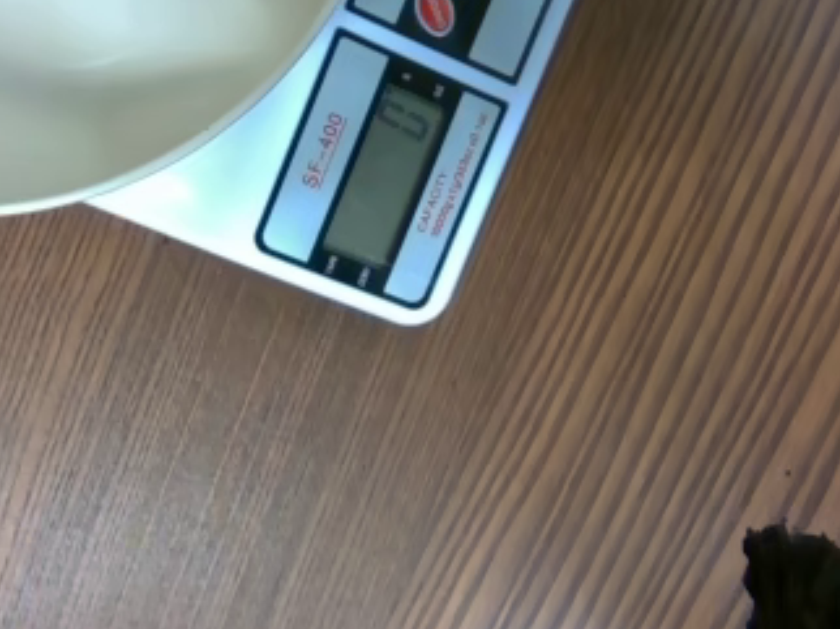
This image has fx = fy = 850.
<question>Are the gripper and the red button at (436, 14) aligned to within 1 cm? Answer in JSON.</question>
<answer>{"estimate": false}</answer>
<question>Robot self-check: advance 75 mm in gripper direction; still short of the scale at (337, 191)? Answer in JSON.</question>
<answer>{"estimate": true}</answer>
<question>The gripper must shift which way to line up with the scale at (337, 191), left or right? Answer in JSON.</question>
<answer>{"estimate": "left"}</answer>
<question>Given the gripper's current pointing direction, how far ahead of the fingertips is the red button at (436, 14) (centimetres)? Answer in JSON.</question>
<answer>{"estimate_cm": 18.4}</answer>
